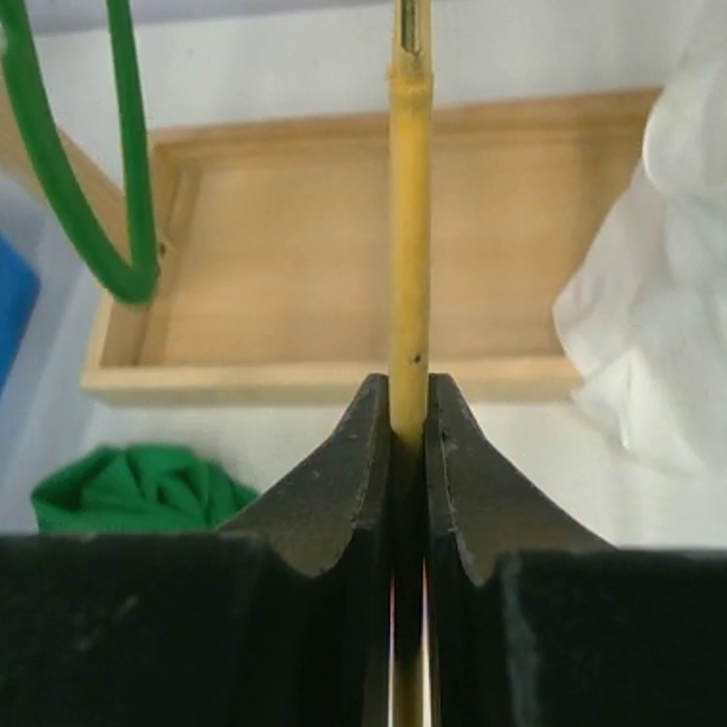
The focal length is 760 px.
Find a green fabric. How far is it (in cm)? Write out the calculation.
Location: (137, 489)
Edge pixels: (35, 488), (250, 488)
Size in pixels = 250 − 35 = 215 px
Actual size ≈ 14.4 cm
Distance = focal length × actual size ÷ size in pixels = 760 × 14.4 ÷ 215 = 50.9 cm
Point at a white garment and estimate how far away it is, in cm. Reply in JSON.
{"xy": [676, 316], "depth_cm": 41.0}
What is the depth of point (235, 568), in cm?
3.3
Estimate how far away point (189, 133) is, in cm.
64.9
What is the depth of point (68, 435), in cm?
59.9
